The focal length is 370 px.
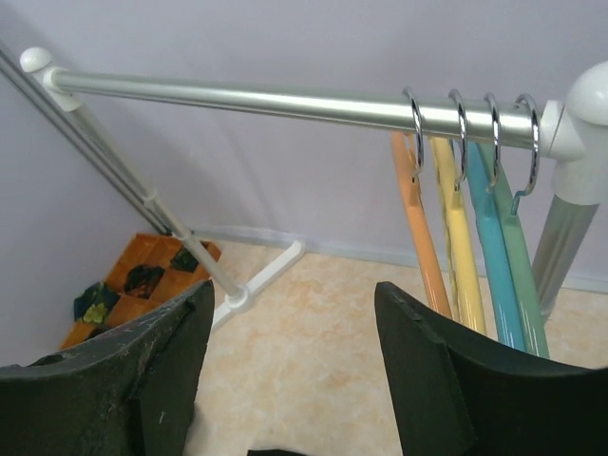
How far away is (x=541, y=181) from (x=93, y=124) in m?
0.596

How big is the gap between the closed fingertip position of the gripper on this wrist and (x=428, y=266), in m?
0.108

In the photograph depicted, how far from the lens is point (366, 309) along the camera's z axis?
0.719 meters

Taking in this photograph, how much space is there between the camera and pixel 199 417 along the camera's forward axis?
686 millimetres

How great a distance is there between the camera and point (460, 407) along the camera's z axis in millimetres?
69

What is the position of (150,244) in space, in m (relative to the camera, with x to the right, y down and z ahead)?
(-0.397, 0.035, 0.962)

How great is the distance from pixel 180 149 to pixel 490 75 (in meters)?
0.583

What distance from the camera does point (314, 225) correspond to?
0.825 m

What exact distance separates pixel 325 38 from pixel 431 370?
1.536 ft

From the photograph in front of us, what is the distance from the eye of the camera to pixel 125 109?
0.719 meters

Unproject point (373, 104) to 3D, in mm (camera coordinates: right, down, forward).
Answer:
(38, -70, 203)

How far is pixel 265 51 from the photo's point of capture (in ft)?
1.670

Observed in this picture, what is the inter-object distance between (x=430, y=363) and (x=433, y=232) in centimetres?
65.4

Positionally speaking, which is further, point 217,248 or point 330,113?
point 217,248

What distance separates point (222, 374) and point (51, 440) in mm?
725

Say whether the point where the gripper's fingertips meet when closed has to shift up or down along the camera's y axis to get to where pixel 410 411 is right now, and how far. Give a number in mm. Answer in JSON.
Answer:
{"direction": "down", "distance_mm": 28}

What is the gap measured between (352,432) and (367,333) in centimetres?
16.8

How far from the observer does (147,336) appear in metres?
0.086

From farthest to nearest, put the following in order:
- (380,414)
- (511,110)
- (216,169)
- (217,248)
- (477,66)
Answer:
(217,248) > (216,169) > (380,414) > (477,66) > (511,110)

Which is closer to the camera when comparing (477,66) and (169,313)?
(169,313)

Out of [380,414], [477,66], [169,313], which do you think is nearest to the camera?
[169,313]

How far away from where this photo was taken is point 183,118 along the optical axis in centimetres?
68.2

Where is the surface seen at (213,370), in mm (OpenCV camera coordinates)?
(-180, 276, 737)

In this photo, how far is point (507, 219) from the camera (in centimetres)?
21.7

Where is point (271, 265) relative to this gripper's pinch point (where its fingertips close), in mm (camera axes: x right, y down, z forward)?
(-69, 56, 678)

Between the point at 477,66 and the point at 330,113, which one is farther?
the point at 477,66

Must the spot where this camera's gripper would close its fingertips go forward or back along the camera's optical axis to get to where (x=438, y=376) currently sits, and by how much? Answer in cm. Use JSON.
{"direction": "back", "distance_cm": 6.9}
